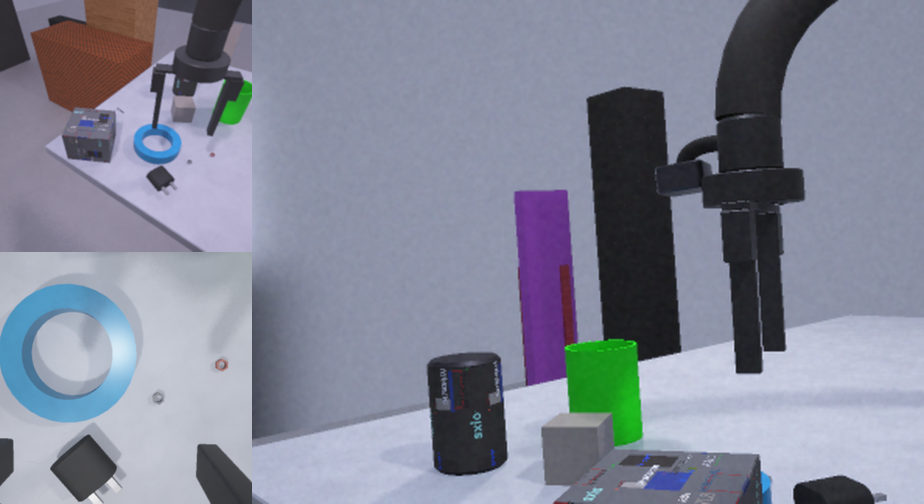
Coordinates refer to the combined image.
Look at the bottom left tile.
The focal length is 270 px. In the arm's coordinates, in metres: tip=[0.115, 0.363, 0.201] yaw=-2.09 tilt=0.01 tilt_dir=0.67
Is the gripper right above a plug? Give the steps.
Plug: pixel (86, 470)
Going straight down, the gripper lands at: (115, 410)
Gap right in the picture ≈ -0.022 m
Gap up in the picture ≈ -0.047 m
Picture right, in the arm's axes = (cos(yaw), sin(yaw)) = (cos(-2.09), sin(-2.09)) = (-0.496, -0.868)
Picture up, in the arm's axes = (-sin(yaw), cos(yaw)) = (0.868, -0.496)
Move = gap right × picture right + gap up × picture up = -0.022 × (-0.496, -0.868) + (-0.047) × (0.868, -0.496) = (-0.030, 0.042) m
Target = tip + move = (0.115, 0.363) + (-0.030, 0.042) = (0.085, 0.405) m
Length of the move = √((-0.030)² + 0.042²) = 0.052 m
Lined up (within 0.02 m)? 0.052 ≥ 0.02, so no
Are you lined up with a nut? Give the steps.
Nut: pixel (159, 401)
Going straight down, the gripper lands at: (115, 410)
Gap right in the picture ≈ 0.041 m
Gap up in the picture ≈ 0.009 m
Picture right, in the arm's axes = (cos(yaw), sin(yaw)) = (cos(-2.09), sin(-2.09)) = (-0.496, -0.868)
Picture up, in the arm's axes = (-sin(yaw), cos(yaw)) = (0.868, -0.496)
Move = gap right × picture right + gap up × picture up = 0.041 × (-0.496, -0.868) + 0.009 × (0.868, -0.496) = (-0.013, -0.040) m
Target = tip + move = (0.115, 0.363) + (-0.013, -0.040) = (0.102, 0.323) m
Length of the move = √((-0.013)² + (-0.040)²) = 0.042 m
Lined up (within 0.02 m)? 0.042 ≥ 0.02, so no
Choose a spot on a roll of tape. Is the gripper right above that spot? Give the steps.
Roll of tape: pixel (21, 353)
Going straight down, the gripper lands at: (115, 410)
Gap right in the picture ≈ -0.078 m
Gap up in the picture ≈ 0.051 m
Picture right, in the arm's axes = (cos(yaw), sin(yaw)) = (cos(-2.09), sin(-2.09)) = (-0.496, -0.868)
Picture up, in the arm's axes = (-sin(yaw), cos(yaw)) = (0.868, -0.496)
Move = gap right × picture right + gap up × picture up = -0.078 × (-0.496, -0.868) + 0.051 × (0.868, -0.496) = (0.083, 0.042) m
Target = tip + move = (0.115, 0.363) + (0.083, 0.042) = (0.198, 0.405) m
Length of the move = √(0.083² + 0.042²) = 0.093 m
Lined up (within 0.02 m)? 0.093 ≥ 0.02, so no
